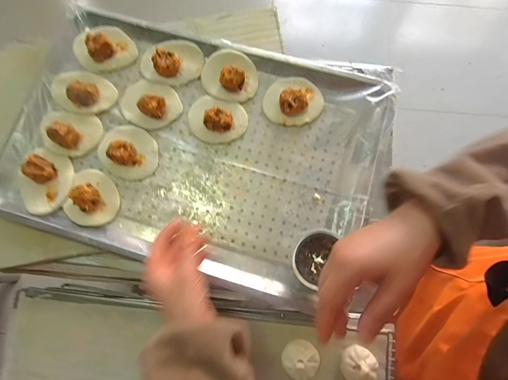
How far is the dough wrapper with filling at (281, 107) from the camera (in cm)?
48.2
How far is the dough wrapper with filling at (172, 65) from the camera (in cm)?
50.2
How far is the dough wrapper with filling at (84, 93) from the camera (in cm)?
48.9
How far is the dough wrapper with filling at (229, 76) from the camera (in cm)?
49.3
